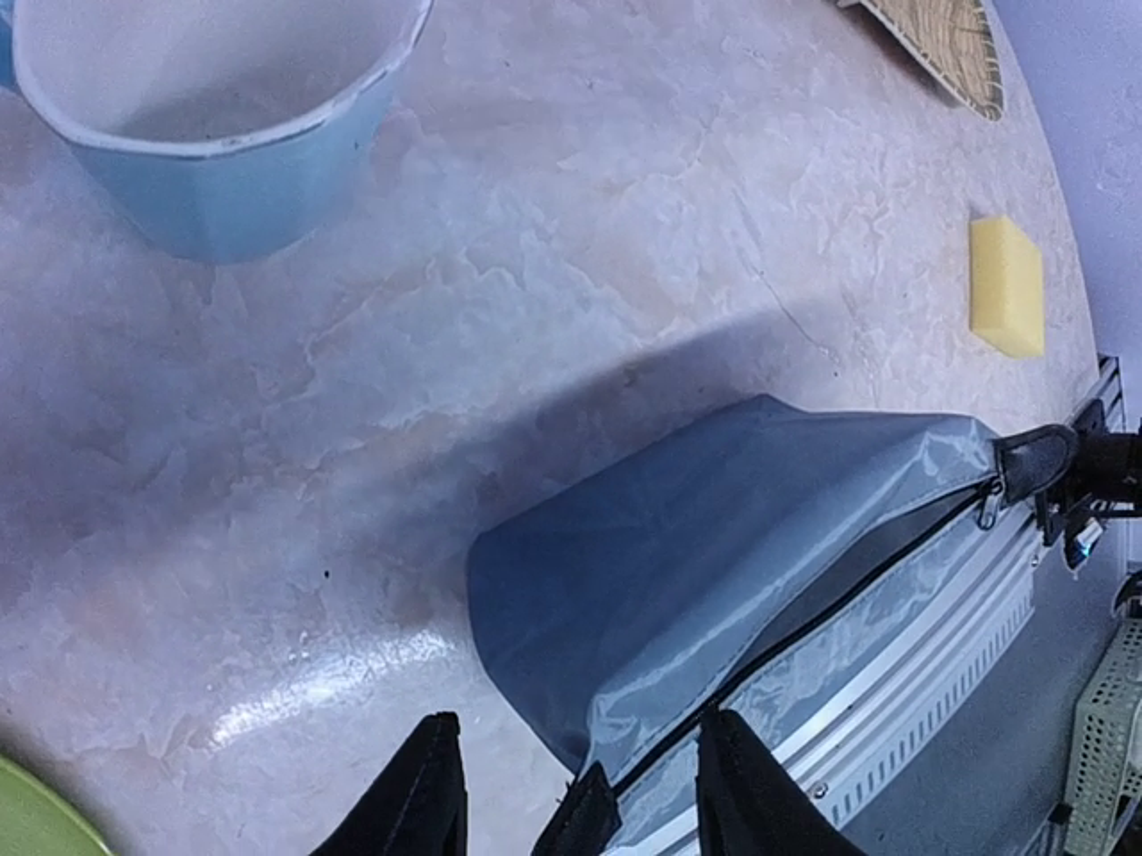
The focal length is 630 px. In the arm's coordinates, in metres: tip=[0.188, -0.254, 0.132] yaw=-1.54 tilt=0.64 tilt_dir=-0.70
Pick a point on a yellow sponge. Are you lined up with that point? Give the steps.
Yellow sponge: at (1009, 320)
Where the gripper would land if lowered vertically: (413, 583)
Offset right in the picture ~ 0.364 m
Offset up in the picture ~ 0.118 m
Picture right, in the arm's axes = (cos(yaw), sin(yaw)) = (cos(-1.54), sin(-1.54)) = (0.031, -1.000)
Picture up, in the arm's axes = (-sin(yaw), cos(yaw)) = (1.000, 0.031)
Move = offset right * picture right + offset up * picture up = 0.364 * (0.031, -1.000) + 0.118 * (1.000, 0.031) = (0.129, -0.360) m
Goal = tip + move = (0.188, -0.254) + (0.129, -0.360) = (0.317, -0.614) m
Distance to move = sqrt(0.129**2 + (-0.360)**2) = 0.382 m
Lined up (within 0.02 m)? 0.382 >= 0.02, so no
